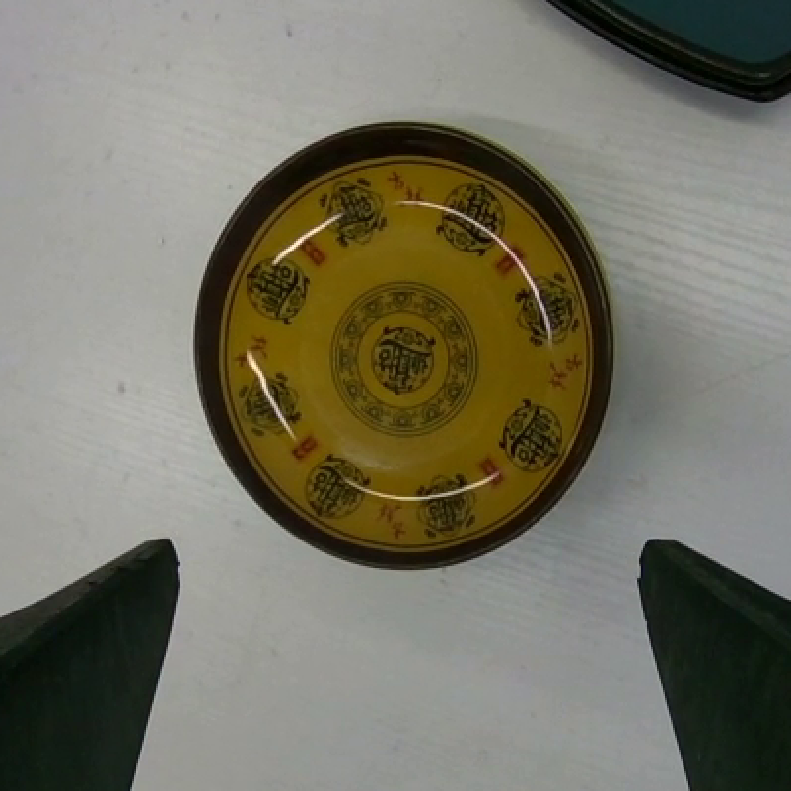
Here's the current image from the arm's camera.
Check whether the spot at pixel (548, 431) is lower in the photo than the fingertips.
No.
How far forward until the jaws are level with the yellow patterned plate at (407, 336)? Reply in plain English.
In the gripper's forward direction, the gap from the tips to the yellow patterned plate measures 12.2cm.
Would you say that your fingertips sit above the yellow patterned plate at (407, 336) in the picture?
No.
